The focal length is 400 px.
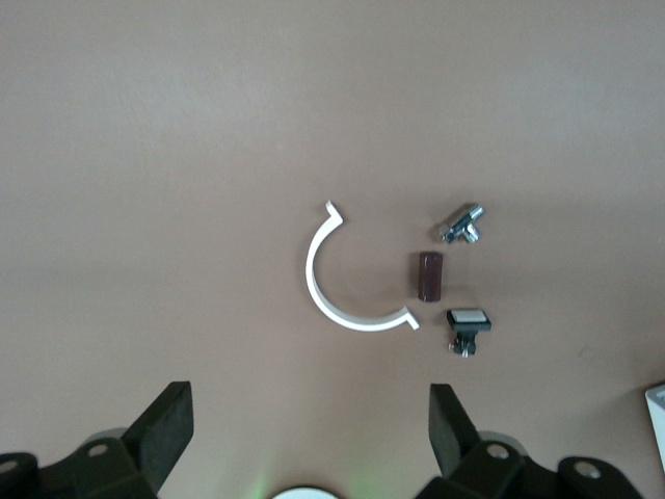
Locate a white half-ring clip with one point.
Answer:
(328, 309)

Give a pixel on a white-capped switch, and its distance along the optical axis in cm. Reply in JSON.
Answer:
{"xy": [468, 327], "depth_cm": 51.8}

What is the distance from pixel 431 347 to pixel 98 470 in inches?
19.85

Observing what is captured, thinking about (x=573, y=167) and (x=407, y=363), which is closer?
(x=573, y=167)

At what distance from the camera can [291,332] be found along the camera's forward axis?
0.554 m

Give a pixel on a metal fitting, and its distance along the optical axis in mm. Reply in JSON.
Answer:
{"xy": [462, 222], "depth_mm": 498}

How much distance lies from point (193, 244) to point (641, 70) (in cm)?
58.2

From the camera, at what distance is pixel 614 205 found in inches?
20.06

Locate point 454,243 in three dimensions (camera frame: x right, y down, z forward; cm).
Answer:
(15.4, -1.3, 52.2)

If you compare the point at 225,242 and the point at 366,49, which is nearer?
the point at 366,49

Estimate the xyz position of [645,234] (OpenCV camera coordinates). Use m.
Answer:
(0.404, -0.025, 0.519)

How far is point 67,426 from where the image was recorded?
1.952ft

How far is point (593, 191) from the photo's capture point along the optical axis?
19.88 inches

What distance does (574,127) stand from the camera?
0.485m

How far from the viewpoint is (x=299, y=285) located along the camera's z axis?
0.537 m

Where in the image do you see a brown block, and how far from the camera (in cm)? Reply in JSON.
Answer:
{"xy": [428, 274], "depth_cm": 51.0}

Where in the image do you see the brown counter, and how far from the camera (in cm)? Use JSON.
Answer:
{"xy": [157, 125], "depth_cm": 48.4}

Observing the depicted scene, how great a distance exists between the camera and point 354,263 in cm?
52.9

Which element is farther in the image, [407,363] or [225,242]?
[407,363]

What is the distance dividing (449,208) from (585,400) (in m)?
0.358

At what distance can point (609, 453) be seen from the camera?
60.6 centimetres

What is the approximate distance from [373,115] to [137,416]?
53.9 cm
